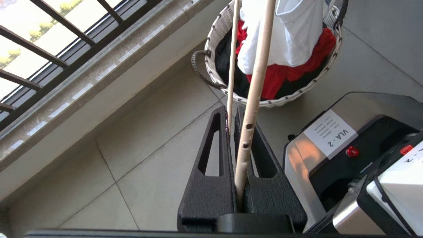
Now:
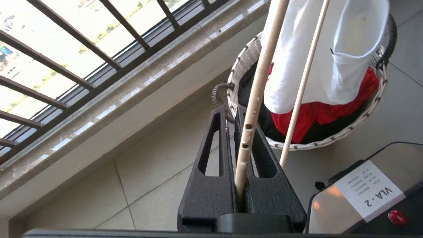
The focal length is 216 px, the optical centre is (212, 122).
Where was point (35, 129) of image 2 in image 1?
[8, 113]
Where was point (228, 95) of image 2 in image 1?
[206, 61]
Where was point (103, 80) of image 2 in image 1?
[77, 57]
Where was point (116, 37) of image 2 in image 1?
[87, 9]
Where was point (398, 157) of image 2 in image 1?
[352, 104]
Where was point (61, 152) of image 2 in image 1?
[38, 137]
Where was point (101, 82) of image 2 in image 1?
[75, 59]
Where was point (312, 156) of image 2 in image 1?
[284, 117]
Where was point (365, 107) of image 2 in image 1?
[326, 63]
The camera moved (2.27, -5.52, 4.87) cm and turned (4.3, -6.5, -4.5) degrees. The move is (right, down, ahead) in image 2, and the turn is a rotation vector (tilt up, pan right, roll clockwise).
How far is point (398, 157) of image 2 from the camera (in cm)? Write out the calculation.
In image 1: (352, 104)
Lens distortion: small
With the camera's turn undone = (352, 104) rotated by (-4.3, 6.5, 4.5) degrees = (390, 132)
Parallax in y = 132 - 157 = -25 px
Pixels from centre = 132 - 122 = 10 px
Depth = (focal length * move down - pixels from centre * move ahead) / parallax = (216 * (-5.52) - 10 * 4.87) / (-25) = (-1192.32 - 48.7) / (-25) = -1241.02 / (-25) = 49.6 cm
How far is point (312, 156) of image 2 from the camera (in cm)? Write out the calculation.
In image 1: (284, 117)
Lens distortion: small
With the camera's turn undone = (284, 117) rotated by (-4.3, 6.5, 4.5) degrees = (312, 140)
Parallax in y = 140 - 156 = -16 px
Pixels from centre = 140 - 122 = 18 px
Depth = (focal length * move down - pixels from centre * move ahead) / parallax = (216 * (-5.52) - 18 * 4.87) / (-16) = (-1192.32 - 87.66) / (-16) = -1279.98 / (-16) = 80.0 cm
